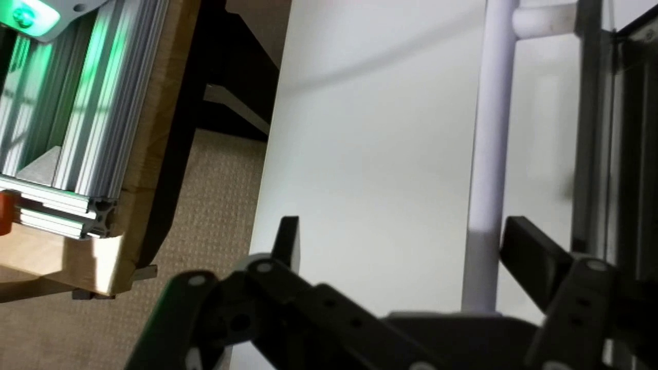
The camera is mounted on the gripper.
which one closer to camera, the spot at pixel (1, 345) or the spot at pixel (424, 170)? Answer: spot at pixel (424, 170)
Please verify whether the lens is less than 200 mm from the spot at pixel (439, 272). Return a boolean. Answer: false
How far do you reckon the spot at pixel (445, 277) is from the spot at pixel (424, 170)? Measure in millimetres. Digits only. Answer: 91
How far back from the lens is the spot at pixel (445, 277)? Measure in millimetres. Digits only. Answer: 312
